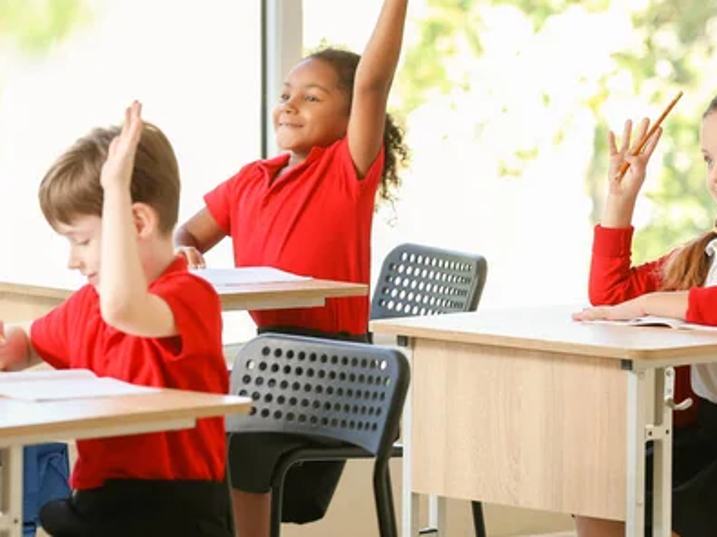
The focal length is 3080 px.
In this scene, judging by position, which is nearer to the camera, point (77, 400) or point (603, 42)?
point (77, 400)

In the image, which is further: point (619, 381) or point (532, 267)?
point (532, 267)

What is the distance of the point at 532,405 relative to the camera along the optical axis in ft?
16.2

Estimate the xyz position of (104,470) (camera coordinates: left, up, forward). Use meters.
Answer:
(0.33, -0.26, 4.03)

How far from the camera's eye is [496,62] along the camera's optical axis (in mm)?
7986

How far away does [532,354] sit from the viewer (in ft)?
16.2

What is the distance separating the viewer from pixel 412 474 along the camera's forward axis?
5228mm

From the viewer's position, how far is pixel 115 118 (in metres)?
7.06

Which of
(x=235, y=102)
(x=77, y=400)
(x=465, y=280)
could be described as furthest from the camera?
(x=235, y=102)

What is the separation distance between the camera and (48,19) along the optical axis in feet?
22.5

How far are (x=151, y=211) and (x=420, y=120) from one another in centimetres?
366

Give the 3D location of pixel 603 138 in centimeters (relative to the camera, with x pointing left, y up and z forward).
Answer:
(-66, 35, 831)

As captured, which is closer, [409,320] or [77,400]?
[77,400]

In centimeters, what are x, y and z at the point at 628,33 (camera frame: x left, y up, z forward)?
(-74, 64, 839)

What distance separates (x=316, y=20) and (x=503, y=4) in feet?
2.27

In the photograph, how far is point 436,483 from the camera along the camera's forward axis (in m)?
5.18

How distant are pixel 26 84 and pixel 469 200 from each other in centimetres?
154

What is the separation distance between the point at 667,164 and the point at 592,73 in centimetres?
41

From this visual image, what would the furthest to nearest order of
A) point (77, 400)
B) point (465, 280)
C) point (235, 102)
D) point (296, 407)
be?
point (235, 102) > point (465, 280) > point (296, 407) > point (77, 400)

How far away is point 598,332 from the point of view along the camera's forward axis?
498 cm

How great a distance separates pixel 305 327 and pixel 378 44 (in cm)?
58

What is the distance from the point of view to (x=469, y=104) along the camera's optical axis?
7.92 metres

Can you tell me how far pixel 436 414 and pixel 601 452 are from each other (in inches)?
17.3
